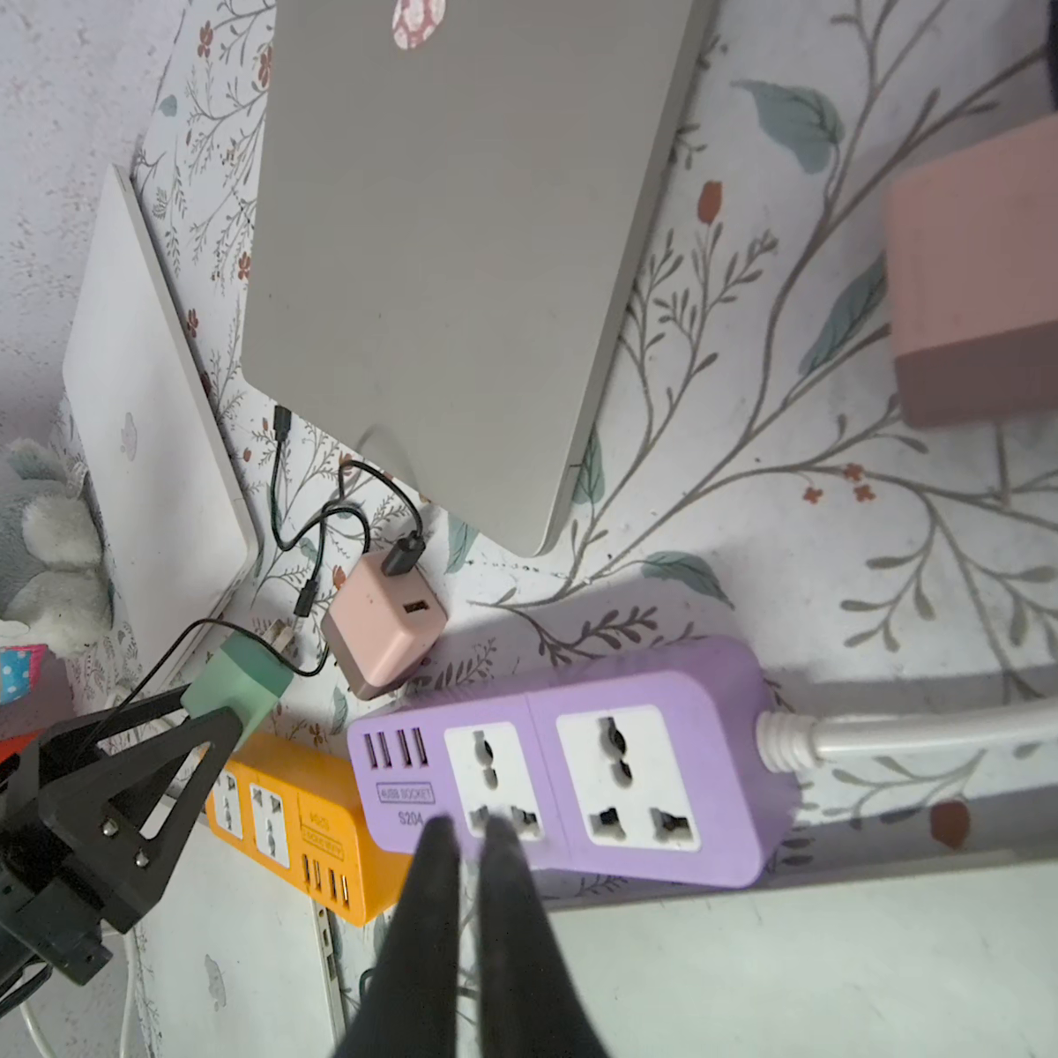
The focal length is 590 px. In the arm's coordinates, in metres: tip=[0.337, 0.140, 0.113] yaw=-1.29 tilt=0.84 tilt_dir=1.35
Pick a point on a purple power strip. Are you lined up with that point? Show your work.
Purple power strip: at (636, 681)
Going straight down, the gripper lands at: (675, 720)
Offset right in the picture ≈ -0.010 m
Offset up in the picture ≈ 0.007 m
Picture right, in the arm's axes = (cos(yaw), sin(yaw)) = (cos(-1.29), sin(-1.29)) = (0.277, -0.961)
Picture up, in the arm's axes = (-sin(yaw), cos(yaw)) = (0.961, 0.277)
Move = offset right × picture right + offset up × picture up = -0.010 × (0.277, -0.961) + 0.007 × (0.961, 0.277) = (0.004, 0.012) m
Goal = tip + move = (0.337, 0.140) + (0.004, 0.012) = (0.341, 0.152) m
Length of the move = √(0.004² + 0.012²) = 0.013 m
Lined up (within 0.02 m)? 0.013 < 0.02, so yes
